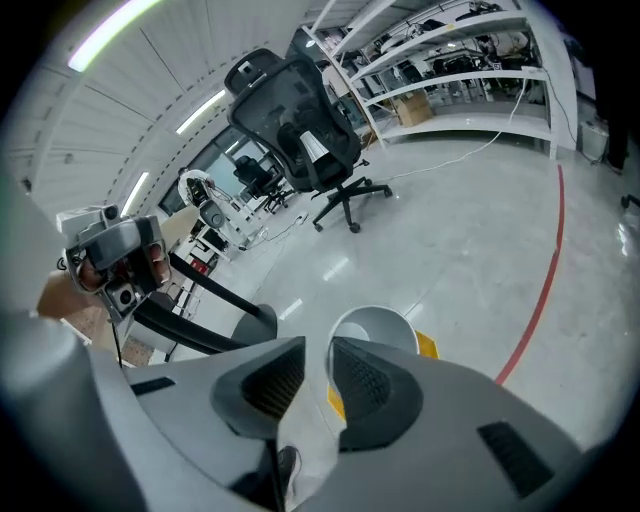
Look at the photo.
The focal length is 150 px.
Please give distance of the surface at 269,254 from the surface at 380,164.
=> 1.69 meters
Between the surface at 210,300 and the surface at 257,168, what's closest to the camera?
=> The surface at 210,300
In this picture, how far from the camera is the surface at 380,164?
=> 1.52 meters
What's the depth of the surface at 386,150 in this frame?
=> 1.71 meters
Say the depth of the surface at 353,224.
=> 1.01 meters
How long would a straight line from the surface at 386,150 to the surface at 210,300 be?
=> 3.52 meters
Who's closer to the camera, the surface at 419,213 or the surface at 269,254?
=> The surface at 419,213
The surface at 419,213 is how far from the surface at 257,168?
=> 2.93 meters
